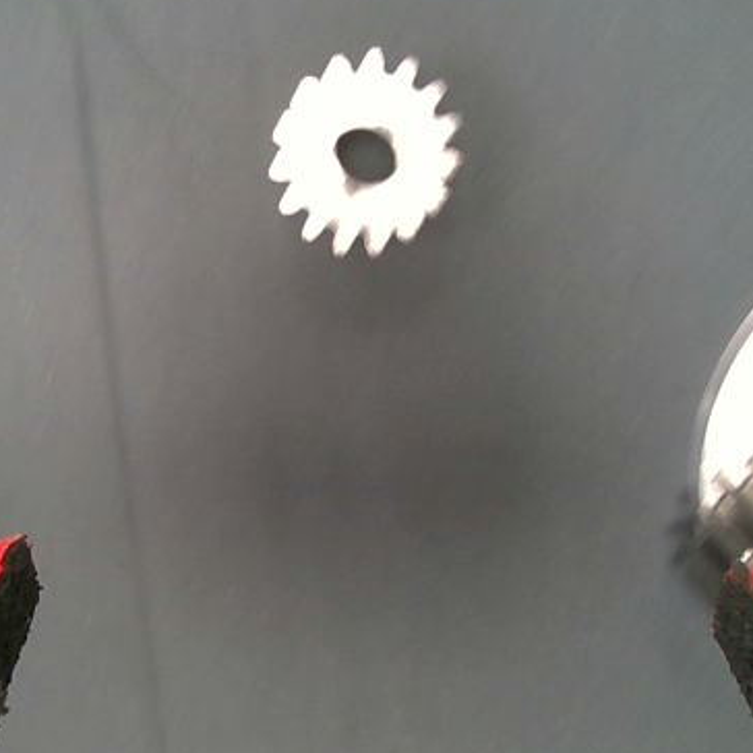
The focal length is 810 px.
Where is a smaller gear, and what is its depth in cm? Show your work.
Pixel: (346, 104)
Edge pixels: (328, 227), (412, 59)
Size in the image = sqrt((412 - 328)**2 + (227 - 59)**2) = 188 px
Physical size ~ 4.7 cm
Depth = focal length * physical size / size in the image = 810 * 4.7 / 188 = 20.2 cm
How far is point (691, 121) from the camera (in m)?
0.212
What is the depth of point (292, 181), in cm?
21.0
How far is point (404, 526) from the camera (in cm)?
24.4
